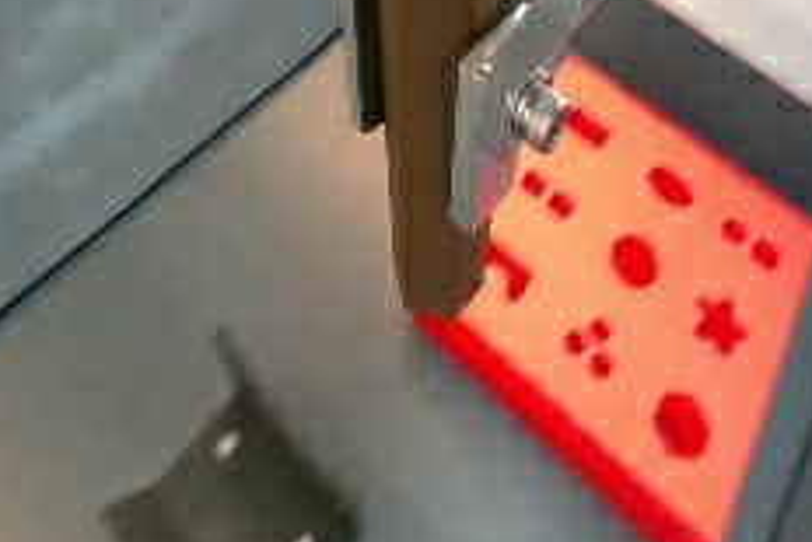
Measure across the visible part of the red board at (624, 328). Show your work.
Real size: about 23.7 cm
Edges: (547, 438), (737, 169)
Apparent size = sqrt((737 - 547)^2 + (438 - 169)^2) = 329 px
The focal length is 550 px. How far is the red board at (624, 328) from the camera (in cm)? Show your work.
Depth = focal length * real size / apparent size = 550 * 23.7 / 329 = 39.6 cm
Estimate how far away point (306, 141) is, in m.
0.507
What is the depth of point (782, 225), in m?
0.425
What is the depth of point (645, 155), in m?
0.450
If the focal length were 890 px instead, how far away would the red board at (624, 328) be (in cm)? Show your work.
Depth = focal length * real size / apparent size = 890 * 23.7 / 329 = 64.1 cm
